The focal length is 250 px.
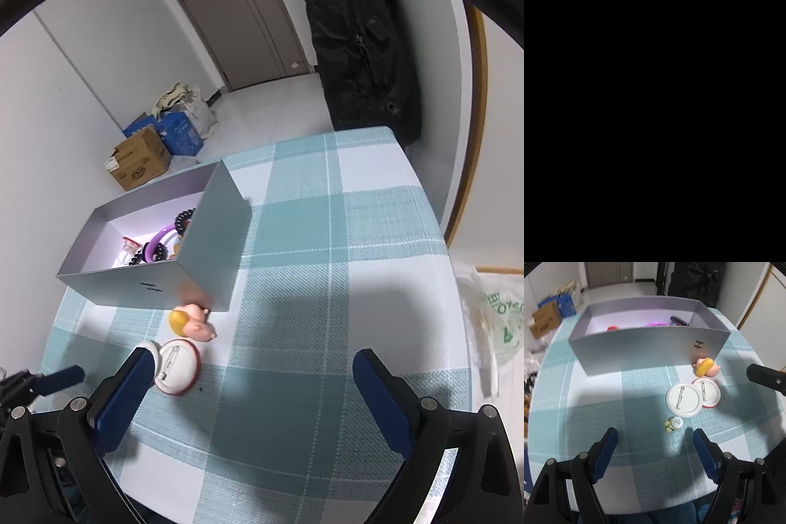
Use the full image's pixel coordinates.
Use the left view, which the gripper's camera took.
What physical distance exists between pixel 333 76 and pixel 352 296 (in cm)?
36.9

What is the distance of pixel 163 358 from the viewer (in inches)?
6.45

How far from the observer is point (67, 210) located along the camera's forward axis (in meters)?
0.865

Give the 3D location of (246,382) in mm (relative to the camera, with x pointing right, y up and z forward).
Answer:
(-9, -72, 137)

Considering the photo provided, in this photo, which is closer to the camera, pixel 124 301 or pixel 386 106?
pixel 124 301

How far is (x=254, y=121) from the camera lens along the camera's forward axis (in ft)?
4.557

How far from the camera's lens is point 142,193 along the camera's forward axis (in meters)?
0.217

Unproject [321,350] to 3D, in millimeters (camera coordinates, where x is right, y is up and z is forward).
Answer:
(34, -50, 134)

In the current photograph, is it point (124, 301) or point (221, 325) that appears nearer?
point (221, 325)

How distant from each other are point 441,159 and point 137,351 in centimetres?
41.6

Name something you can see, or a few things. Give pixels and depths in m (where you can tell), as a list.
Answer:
- box (217, 242): 0.164 m
- figurine (192, 322): 0.154 m
- red-topped ring (130, 245)
- plastic bag (506, 322)
- black bag (366, 65)

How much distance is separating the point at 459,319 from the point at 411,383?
4.9 cm

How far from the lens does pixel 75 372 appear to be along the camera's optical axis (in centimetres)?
16.9

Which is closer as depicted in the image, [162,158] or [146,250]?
[146,250]

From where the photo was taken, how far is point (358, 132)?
0.248 metres

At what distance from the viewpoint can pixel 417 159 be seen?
1.307ft

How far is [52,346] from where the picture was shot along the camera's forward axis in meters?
0.227

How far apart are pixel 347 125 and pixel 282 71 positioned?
213.5 cm
